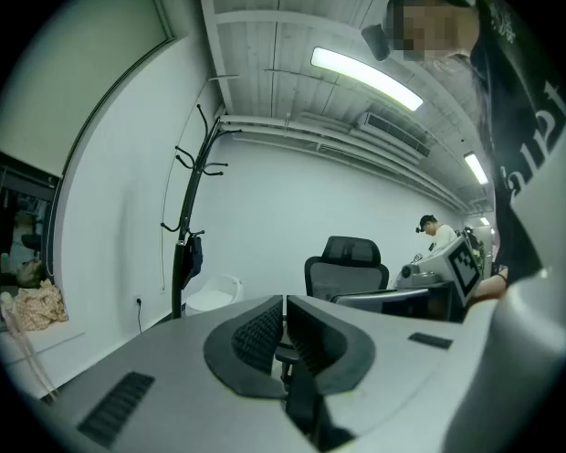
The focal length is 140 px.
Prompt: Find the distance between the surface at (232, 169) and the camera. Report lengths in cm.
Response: ~189.1 cm

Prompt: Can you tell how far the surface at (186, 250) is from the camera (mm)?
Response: ~624 mm

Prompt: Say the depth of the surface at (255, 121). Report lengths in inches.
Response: ~59.0 in

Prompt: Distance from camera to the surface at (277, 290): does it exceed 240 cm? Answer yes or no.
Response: no

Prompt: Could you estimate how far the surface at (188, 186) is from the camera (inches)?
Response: ~24.4 in

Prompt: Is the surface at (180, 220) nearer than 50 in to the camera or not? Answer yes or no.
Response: yes

